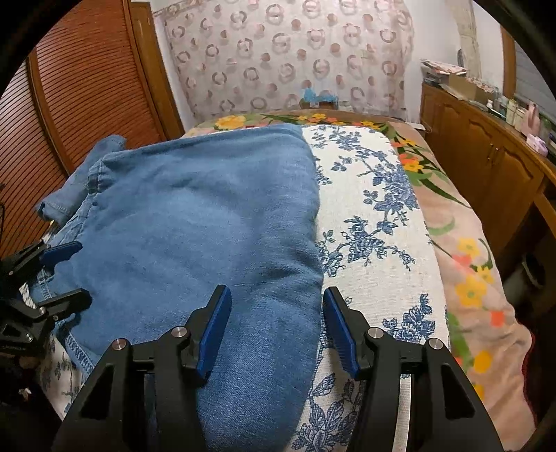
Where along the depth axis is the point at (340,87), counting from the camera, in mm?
1463
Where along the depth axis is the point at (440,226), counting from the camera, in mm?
430
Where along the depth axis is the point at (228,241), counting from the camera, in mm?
165
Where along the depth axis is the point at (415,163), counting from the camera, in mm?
658
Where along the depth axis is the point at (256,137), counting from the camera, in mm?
235
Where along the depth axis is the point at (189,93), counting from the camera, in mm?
1713
